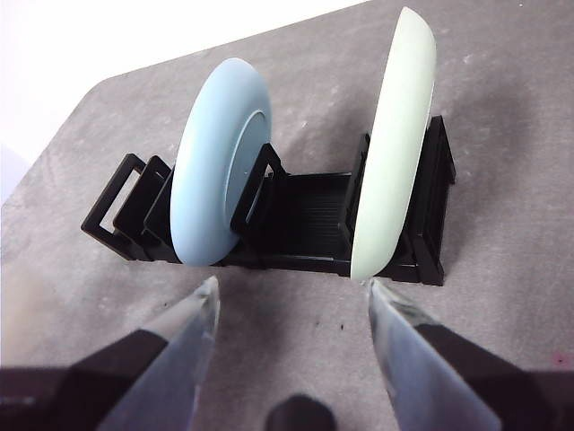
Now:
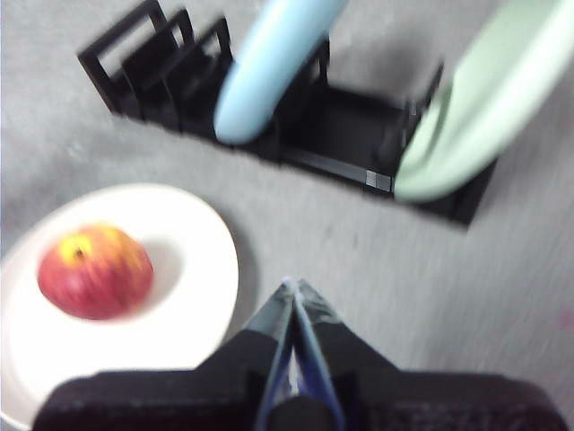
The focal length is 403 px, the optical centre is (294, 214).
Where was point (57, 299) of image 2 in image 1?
out of view
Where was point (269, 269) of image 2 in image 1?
[268, 374]
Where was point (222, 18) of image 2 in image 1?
hidden
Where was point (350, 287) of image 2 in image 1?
[344, 377]
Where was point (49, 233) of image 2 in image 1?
hidden
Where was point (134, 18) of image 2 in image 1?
[123, 176]
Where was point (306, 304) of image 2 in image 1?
on the gripper
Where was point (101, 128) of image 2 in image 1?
[121, 276]
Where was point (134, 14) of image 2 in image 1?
[121, 174]
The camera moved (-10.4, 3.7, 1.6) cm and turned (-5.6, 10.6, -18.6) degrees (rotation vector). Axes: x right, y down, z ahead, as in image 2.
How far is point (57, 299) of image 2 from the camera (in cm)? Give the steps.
Match in image 1: out of view, so can't triangulate
Depth: about 26.9 cm
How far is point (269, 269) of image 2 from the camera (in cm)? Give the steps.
Match in image 1: (268, 374)
Lens distortion: small
With the camera's turn undone = (268, 374) rotated by (5.6, -10.6, 18.6) degrees = (150, 307)
Disparity in x = 150 - 269 = -119 px
Pixels from centre = 150 - 294 = -144 px
Depth = (focal length * move right - pixels from centre * move ahead) / disparity = (403 * (-10.4) - (-144) * 1.6) / (-119) = (-4191.2 - (-230.4)) / (-119) = -3960.8 / (-119) = 33.3 cm
